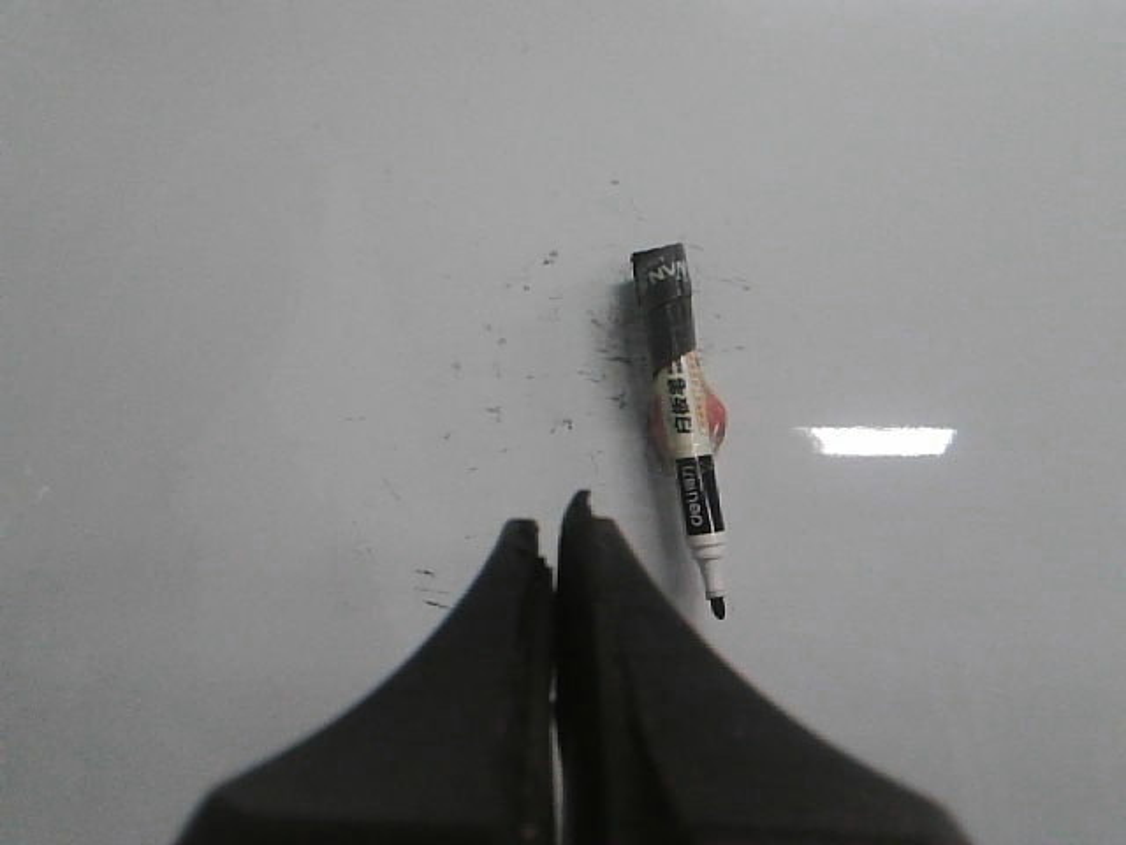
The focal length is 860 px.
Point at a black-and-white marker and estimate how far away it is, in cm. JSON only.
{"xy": [679, 409], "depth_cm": 31.3}
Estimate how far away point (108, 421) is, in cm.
37.6
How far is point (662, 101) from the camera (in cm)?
37.6
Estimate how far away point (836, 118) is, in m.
0.370
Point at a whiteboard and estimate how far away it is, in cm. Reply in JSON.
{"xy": [247, 247], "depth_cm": 38.2}
